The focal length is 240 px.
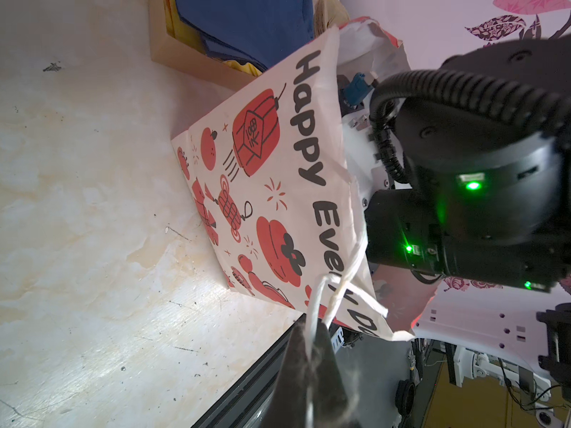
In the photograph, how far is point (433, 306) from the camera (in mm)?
366

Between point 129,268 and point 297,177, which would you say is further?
point 129,268

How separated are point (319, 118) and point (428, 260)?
11.0 centimetres

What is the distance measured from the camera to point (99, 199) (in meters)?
0.269

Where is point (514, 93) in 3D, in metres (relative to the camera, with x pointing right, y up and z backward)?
(0.074, 0.036, -0.069)

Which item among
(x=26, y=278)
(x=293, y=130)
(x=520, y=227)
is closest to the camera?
(x=520, y=227)

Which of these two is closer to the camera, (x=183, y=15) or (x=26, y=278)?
(x=26, y=278)

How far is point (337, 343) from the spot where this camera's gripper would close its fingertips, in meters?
0.495

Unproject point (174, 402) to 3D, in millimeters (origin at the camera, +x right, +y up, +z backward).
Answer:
(-135, -217, -319)

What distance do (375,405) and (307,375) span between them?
74.6cm

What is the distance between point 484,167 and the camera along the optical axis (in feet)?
0.245

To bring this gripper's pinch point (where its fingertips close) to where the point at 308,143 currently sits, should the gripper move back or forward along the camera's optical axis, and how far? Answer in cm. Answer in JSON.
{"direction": "forward", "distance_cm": 3.3}

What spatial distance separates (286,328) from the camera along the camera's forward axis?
44.0cm

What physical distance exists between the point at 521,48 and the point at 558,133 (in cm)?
3.8

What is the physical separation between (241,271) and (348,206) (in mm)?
174

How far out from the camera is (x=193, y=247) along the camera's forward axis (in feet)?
1.086

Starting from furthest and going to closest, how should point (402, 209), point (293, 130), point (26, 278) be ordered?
point (26, 278) > point (402, 209) > point (293, 130)

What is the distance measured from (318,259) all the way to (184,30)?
0.917ft

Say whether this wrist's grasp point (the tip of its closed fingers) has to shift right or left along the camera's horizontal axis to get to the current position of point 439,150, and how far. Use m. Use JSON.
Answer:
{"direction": "right", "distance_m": 0.049}

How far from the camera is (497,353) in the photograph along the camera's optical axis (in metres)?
0.286

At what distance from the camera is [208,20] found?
28.3cm

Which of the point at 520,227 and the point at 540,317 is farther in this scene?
the point at 540,317

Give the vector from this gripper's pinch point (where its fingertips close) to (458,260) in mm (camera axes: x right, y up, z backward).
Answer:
(96, 21, -40)

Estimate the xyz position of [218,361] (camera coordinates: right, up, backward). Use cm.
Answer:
(-9.2, -19.4, -35.7)

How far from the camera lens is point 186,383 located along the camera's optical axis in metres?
0.328

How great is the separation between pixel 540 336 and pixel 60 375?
514 millimetres

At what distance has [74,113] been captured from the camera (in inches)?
10.08
